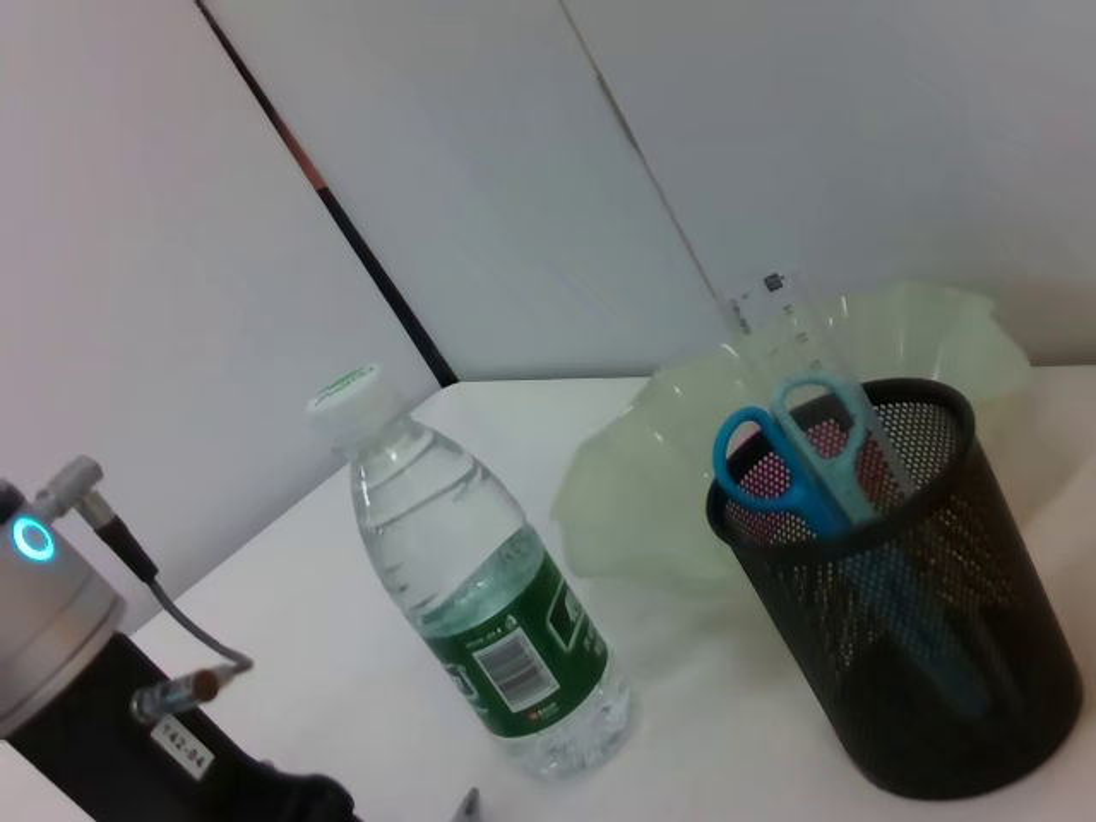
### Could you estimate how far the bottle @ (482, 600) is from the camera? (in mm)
The camera is 377 millimeters from the bottle @ (482, 600).

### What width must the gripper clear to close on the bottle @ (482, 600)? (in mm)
Something like 59 millimeters.

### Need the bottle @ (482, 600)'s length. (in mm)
Approximately 181 millimeters.

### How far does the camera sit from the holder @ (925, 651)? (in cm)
Depth: 29.7 centimeters.

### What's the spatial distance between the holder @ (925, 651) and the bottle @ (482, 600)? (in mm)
Close to 155 millimeters.

